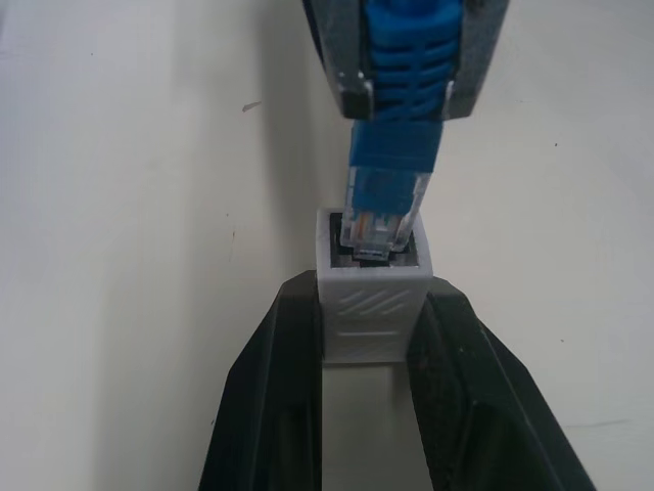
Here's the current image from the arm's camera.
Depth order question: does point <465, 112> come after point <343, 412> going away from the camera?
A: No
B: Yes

A

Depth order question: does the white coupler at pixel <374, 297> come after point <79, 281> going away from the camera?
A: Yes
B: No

B

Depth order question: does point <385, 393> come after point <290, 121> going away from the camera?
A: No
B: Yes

A

